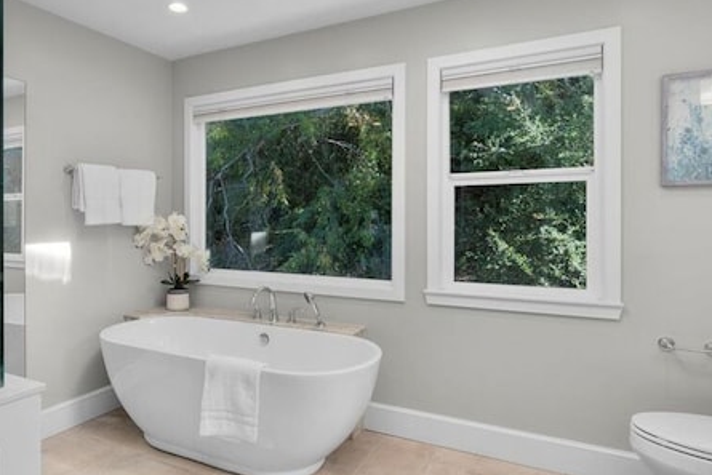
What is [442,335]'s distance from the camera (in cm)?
282

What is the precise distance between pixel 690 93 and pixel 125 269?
3.40 m

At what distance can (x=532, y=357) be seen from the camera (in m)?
2.65

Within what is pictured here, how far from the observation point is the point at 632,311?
247cm

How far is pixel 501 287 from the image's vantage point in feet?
9.10

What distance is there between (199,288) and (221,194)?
748mm

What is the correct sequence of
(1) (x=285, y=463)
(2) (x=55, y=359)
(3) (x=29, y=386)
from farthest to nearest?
(2) (x=55, y=359), (1) (x=285, y=463), (3) (x=29, y=386)

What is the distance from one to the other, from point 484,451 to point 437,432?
26 cm

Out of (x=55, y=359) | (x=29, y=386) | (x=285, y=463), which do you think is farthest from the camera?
(x=55, y=359)

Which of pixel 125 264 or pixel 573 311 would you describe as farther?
pixel 125 264

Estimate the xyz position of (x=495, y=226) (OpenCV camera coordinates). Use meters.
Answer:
(0.78, -0.07, 2.82)

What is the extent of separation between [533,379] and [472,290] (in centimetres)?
55

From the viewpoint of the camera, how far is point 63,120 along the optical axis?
278 centimetres

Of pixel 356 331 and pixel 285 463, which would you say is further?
pixel 356 331

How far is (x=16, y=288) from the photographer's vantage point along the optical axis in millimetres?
2575

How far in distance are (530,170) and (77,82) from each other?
281 cm

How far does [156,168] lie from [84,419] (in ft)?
5.93

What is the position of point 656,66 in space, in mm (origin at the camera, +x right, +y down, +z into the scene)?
(1392, -804, 2387)

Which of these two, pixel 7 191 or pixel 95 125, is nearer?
pixel 7 191

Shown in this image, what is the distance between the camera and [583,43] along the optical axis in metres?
2.49

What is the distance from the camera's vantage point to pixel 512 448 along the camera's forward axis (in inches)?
105

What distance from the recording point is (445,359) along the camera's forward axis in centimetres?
281

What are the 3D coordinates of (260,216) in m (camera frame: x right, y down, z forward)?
(-0.72, -0.16, 3.48)
